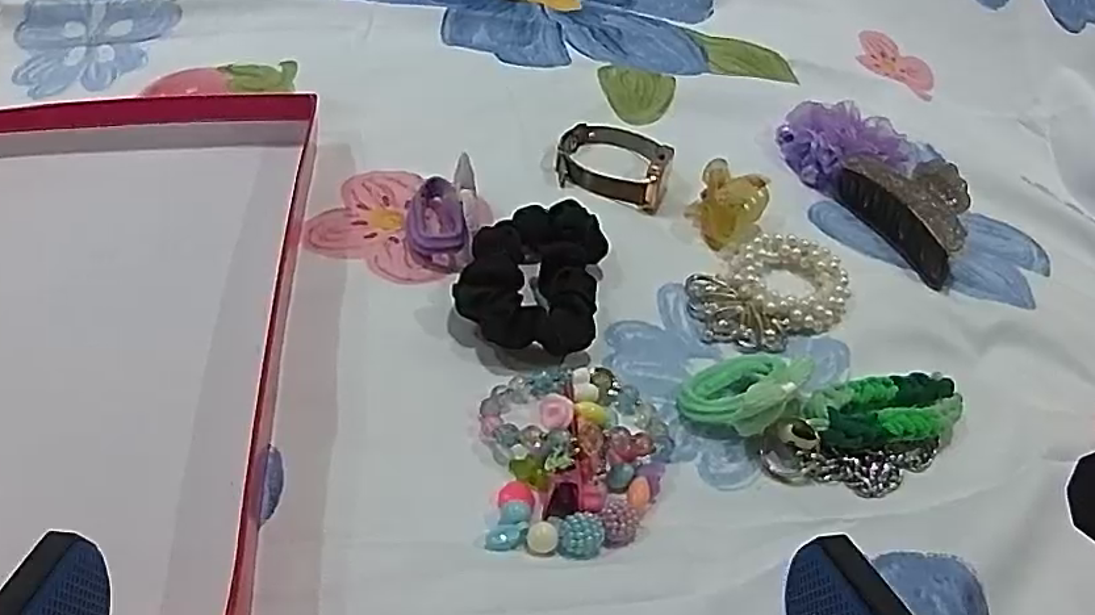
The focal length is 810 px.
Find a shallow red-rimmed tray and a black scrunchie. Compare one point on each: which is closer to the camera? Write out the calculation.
Shallow red-rimmed tray: at (42, 338), depth ≈ 29.1 cm
Black scrunchie: at (561, 237), depth ≈ 33.4 cm
Compare the depths: 29.1 < 33.4
Answer: shallow red-rimmed tray
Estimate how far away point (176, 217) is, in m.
0.355
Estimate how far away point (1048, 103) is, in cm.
55.2
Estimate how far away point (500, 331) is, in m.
0.296
